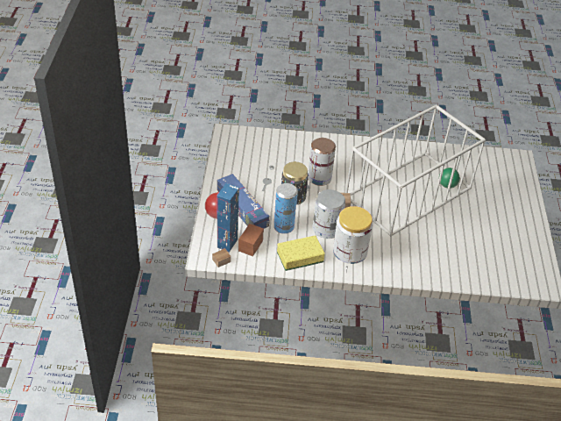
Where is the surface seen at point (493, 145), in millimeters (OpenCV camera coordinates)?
(890, -273, 3476)

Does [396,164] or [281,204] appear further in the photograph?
[396,164]

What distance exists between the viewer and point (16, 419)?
2.456m

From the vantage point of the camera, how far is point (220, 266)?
201.9cm

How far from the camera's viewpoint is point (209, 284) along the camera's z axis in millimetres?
2861

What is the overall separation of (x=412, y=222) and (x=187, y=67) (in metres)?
1.896

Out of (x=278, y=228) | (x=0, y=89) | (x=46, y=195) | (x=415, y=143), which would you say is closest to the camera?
(x=278, y=228)

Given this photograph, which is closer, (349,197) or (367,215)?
(367,215)

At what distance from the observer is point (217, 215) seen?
198.1 centimetres

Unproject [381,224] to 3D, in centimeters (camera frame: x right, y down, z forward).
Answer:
(26.1, 3.7, 213.9)

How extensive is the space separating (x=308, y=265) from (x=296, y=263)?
3.8 cm

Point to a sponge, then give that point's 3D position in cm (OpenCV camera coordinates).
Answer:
(301, 253), at (5.0, 10.4, 202.2)

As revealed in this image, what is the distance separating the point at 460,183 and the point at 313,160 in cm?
39.7

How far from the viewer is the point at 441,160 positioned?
2309 mm

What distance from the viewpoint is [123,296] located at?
103.40 inches

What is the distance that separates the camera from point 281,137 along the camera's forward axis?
2.380 meters

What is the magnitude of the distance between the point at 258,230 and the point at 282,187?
0.123m

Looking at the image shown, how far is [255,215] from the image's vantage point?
2.095 m
